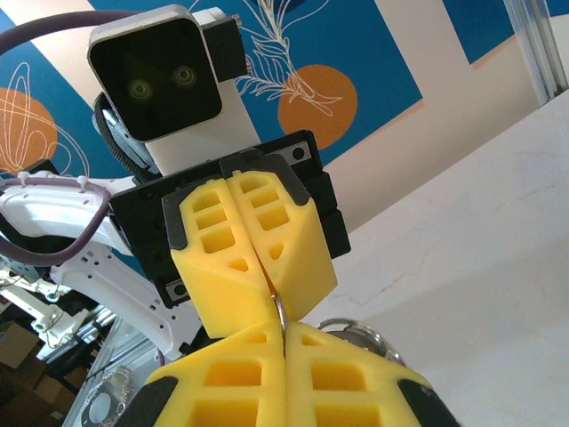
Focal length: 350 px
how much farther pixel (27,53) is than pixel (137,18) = 47.3 cm
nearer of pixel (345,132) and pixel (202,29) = pixel (202,29)
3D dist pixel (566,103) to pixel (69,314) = 155.5 cm
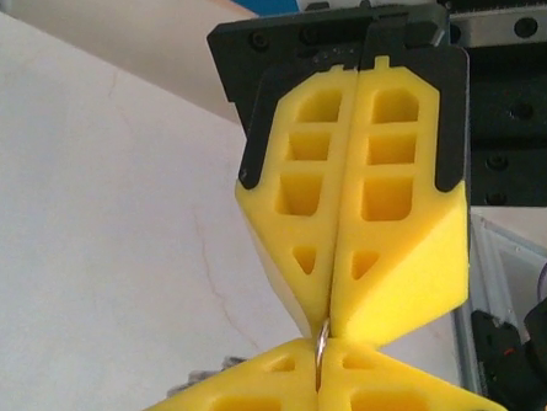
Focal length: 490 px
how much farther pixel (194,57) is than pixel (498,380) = 17.4 cm
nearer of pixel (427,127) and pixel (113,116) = pixel (427,127)
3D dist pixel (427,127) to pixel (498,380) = 50.9 cm
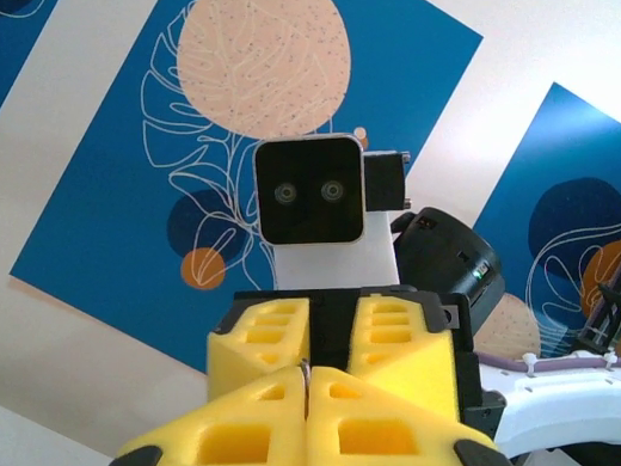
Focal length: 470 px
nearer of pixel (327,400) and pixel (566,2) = pixel (327,400)
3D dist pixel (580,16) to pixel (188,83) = 57.7 cm
